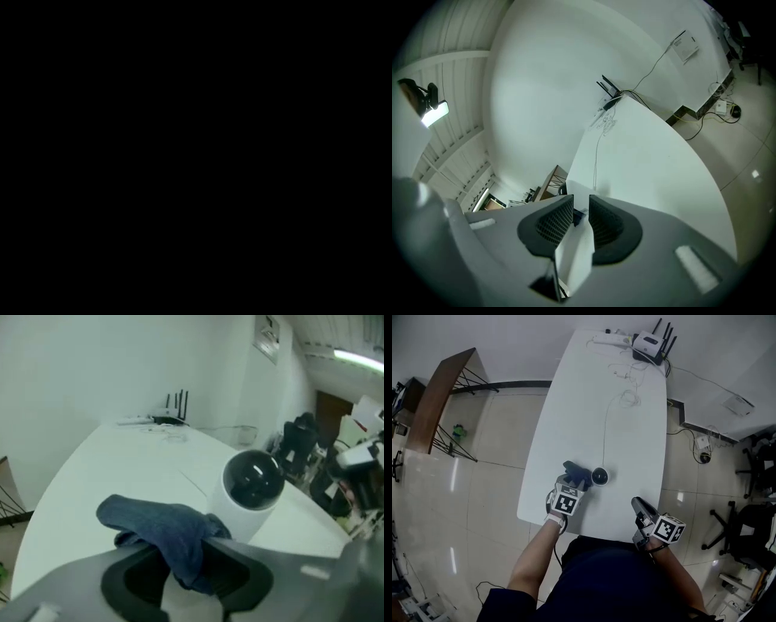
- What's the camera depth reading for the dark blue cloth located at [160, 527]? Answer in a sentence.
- I'd estimate 8.3 cm.
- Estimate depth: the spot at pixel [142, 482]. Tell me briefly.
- Estimated at 21.9 cm.
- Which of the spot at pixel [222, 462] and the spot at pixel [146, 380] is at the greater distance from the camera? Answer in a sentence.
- It would be the spot at pixel [146, 380].
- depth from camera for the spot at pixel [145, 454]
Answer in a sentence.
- The camera is 32.4 cm from the spot at pixel [145, 454].
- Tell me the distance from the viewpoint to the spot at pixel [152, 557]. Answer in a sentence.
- It's roughly 7.1 cm from the lens.
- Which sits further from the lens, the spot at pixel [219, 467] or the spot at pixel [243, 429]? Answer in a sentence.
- The spot at pixel [243, 429] is more distant.
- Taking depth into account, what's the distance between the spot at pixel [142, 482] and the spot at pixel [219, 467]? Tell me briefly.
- About 19.9 cm apart.
